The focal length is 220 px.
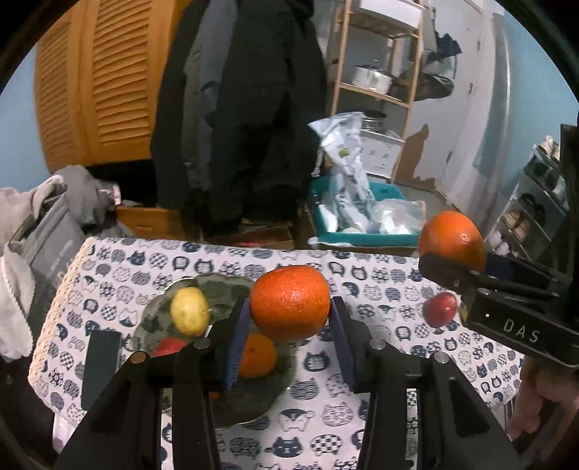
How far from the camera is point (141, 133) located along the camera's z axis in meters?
0.523

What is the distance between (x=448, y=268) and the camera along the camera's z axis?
4.36 inches

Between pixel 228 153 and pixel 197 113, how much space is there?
5.26 inches

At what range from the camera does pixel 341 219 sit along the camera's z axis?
0.638m

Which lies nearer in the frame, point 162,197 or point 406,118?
point 162,197

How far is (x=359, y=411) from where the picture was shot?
23.1 cm

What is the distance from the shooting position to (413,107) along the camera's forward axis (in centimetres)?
121.4

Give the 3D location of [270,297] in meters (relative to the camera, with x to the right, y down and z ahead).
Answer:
(-0.009, 0.026, 0.107)

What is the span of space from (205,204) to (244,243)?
0.787ft

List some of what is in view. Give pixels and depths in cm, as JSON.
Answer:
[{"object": "red apple", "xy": [167, 347], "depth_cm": 23.6}, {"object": "small orange", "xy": [258, 355], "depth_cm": 26.3}, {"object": "yellow fruit", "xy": [189, 316], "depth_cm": 29.1}, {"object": "dark green plate", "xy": [225, 285], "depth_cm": 38.4}, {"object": "cat-print cloth", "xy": [379, 297], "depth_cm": 40.5}, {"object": "wooden shelf", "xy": [391, 99], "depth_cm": 60.8}]

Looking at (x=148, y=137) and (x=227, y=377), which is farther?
(x=148, y=137)

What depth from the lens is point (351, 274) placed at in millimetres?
425

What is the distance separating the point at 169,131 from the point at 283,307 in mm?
575

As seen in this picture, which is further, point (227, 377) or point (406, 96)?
point (406, 96)

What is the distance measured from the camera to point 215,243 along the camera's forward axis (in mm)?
873

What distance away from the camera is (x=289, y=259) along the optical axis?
0.435 m

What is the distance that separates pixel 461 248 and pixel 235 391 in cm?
32.4

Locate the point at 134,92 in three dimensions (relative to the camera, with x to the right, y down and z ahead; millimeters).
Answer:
(-455, -451, 423)
